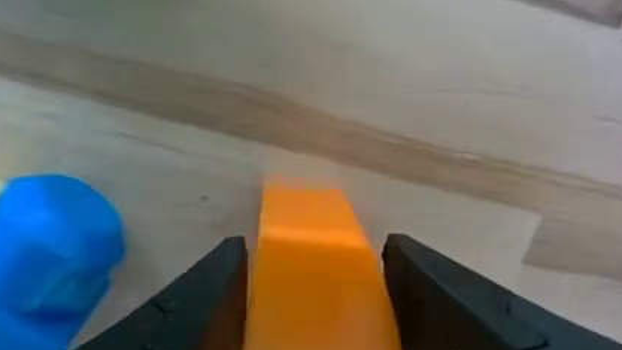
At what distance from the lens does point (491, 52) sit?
109 mm

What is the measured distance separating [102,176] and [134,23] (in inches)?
1.41

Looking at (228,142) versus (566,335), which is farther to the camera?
(228,142)

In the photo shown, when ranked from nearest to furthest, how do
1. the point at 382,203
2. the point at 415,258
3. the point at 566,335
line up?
the point at 566,335 → the point at 415,258 → the point at 382,203

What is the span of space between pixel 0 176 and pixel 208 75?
0.055 meters

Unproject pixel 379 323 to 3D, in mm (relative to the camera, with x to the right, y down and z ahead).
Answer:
(14, 30, 97)

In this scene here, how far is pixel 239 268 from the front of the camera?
3.52 inches

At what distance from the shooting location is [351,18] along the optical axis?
0.345ft

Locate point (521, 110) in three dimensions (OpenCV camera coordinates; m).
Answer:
(0.047, -0.014, 0.112)

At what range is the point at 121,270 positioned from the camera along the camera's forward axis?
0.384ft

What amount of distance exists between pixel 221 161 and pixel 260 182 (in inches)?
0.40

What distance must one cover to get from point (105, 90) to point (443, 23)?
0.076 meters

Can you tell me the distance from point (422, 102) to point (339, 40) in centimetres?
2.3

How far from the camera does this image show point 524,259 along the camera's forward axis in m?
0.122

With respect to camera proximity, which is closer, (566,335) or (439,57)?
(566,335)

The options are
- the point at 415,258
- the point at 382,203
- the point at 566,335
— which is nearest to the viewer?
the point at 566,335

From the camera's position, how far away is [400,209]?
117 millimetres

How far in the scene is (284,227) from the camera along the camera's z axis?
0.314ft

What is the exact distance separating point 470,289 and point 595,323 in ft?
0.236

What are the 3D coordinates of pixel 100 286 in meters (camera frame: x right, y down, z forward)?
(-0.045, 0.024, 0.100)

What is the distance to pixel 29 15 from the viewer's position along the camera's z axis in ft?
0.330

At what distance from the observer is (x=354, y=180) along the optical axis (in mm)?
115

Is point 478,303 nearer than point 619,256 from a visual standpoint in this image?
Yes
